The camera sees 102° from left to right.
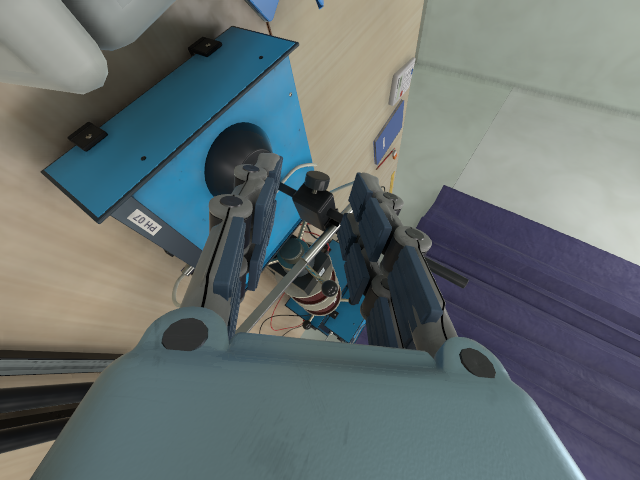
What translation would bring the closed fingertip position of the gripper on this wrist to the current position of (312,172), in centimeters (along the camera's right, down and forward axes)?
(-0.4, -5.4, 11.1)

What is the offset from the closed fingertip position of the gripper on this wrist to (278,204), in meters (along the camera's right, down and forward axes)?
(-0.066, -0.046, 0.287)

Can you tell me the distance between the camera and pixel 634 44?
1925 mm

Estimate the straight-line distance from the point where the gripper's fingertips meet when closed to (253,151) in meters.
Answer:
0.18

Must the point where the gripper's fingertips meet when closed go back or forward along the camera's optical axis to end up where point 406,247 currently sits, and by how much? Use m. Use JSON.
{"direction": "back", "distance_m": 0.052}

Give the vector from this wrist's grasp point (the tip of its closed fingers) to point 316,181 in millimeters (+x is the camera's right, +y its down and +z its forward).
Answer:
(1, -42, 100)

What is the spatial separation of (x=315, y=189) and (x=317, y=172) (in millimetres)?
21

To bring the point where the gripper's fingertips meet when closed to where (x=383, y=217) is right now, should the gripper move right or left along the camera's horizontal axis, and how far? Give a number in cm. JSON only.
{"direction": "right", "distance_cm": 3.1}

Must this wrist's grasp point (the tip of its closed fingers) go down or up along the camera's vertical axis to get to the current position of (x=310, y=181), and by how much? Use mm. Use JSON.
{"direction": "up", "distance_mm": 42}

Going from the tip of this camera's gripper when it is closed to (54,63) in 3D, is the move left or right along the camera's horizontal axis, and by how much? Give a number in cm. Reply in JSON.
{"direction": "left", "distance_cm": 5.6}

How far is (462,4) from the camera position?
7.587 feet

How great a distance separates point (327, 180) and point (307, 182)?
0.02 metres

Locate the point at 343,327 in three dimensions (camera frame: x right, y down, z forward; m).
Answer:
(0.084, 0.313, 0.929)

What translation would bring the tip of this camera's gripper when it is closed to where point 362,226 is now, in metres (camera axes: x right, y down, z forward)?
(0.025, 0.007, -0.018)

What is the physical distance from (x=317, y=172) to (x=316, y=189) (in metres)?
0.02

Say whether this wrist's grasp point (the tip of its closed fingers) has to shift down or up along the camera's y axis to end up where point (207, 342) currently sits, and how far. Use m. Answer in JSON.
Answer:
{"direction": "down", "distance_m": 0.033}

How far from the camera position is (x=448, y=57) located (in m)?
2.71

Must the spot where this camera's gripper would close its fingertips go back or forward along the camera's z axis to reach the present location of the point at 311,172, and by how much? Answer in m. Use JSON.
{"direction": "forward", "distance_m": 0.111}

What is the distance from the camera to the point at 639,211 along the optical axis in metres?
1.89

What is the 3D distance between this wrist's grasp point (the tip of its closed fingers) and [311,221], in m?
0.14
